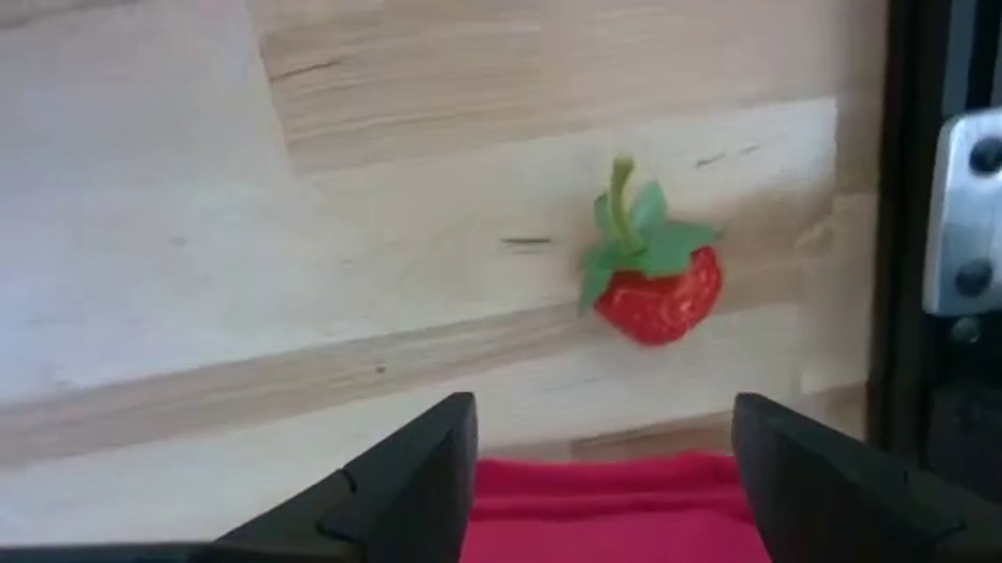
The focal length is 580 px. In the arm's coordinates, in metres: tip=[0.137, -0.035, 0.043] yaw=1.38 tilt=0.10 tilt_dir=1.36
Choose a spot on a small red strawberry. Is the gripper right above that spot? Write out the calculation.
Small red strawberry: pixel (653, 277)
Spot straight below the gripper: (584, 315)
Offset right in the image ≈ 0.013 m
Offset up in the image ≈ 0.018 m
Image right, in the arm's axes = (cos(yaw), sin(yaw)) = (cos(1.38), sin(1.38)) = (0.190, 0.982)
Image up, in the arm's axes = (-sin(yaw), cos(yaw)) = (-0.982, 0.190)
Move = offset right * image right + offset up * image up = 0.013 * (0.190, 0.982) + 0.018 * (-0.982, 0.190) = (-0.015, 0.016) m
Goal = tip + move = (0.137, -0.035) + (-0.015, 0.016) = (0.122, -0.019) m
Length of the move = sqrt((-0.015)^2 + 0.016^2) = 0.022 m
Lined up (within 0.02 m)? 0.022 >= 0.02, so no
